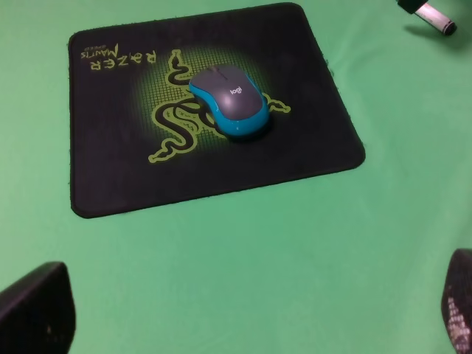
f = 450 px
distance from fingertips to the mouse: 311 millimeters
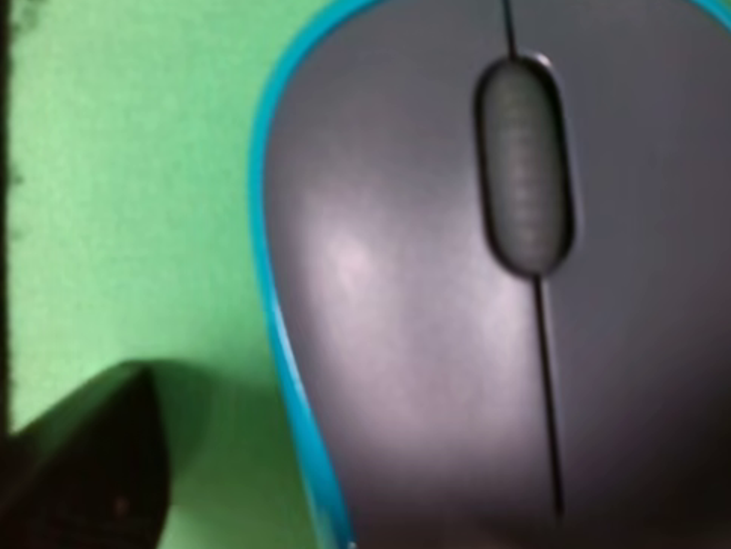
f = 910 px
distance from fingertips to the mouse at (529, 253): 48 millimeters
